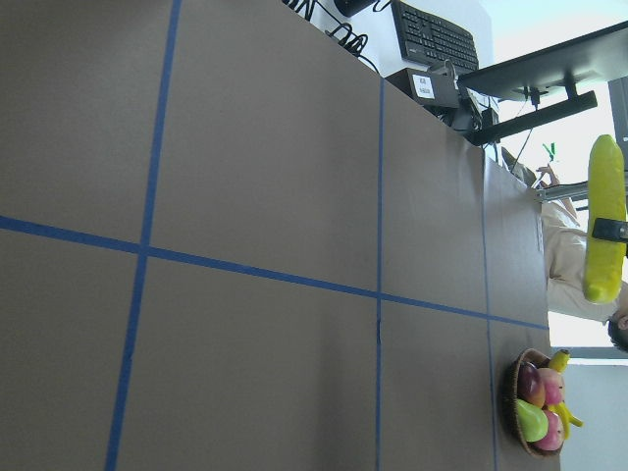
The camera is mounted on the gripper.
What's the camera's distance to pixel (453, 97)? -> 112.7 cm.
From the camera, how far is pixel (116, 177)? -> 44.5 cm.
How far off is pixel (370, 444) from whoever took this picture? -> 65.5 cm.
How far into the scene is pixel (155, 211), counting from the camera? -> 46.9 cm.
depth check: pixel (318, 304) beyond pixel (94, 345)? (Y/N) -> Y.
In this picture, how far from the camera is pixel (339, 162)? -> 69.9 cm.
